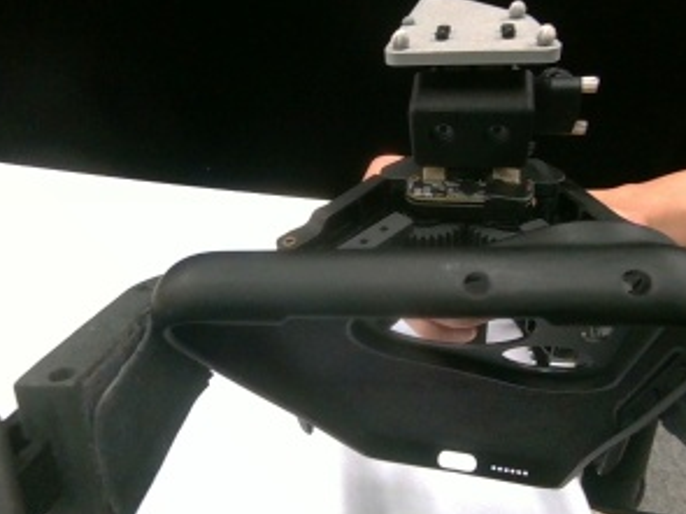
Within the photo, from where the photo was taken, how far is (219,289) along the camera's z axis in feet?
0.23

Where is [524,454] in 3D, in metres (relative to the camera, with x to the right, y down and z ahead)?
(0.035, 0.038, 0.096)

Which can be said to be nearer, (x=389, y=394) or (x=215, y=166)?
(x=389, y=394)

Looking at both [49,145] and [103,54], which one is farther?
[49,145]

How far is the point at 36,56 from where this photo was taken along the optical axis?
949mm

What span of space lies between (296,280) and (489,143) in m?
0.13

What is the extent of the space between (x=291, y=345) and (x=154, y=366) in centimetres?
2.1

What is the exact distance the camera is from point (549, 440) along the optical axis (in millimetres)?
93

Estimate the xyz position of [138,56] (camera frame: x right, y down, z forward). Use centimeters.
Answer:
(-36.7, -36.0, 93.0)

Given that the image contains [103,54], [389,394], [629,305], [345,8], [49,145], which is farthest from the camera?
[49,145]

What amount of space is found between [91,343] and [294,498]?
0.607 feet

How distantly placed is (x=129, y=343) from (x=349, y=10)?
885 mm

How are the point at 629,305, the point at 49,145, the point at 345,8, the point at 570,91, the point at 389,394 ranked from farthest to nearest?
the point at 49,145 → the point at 345,8 → the point at 570,91 → the point at 389,394 → the point at 629,305

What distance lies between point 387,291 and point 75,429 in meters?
0.04

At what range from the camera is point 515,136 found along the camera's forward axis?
17.4 cm

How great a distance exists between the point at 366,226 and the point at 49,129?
102.8 cm

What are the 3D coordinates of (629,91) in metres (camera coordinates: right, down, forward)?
(0.494, -0.285, 0.841)

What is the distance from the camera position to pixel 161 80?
37.17 inches

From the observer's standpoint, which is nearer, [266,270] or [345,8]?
[266,270]

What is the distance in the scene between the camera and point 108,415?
0.07m

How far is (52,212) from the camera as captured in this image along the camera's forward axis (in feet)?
1.42

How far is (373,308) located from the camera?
6.6 centimetres

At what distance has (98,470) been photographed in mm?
67
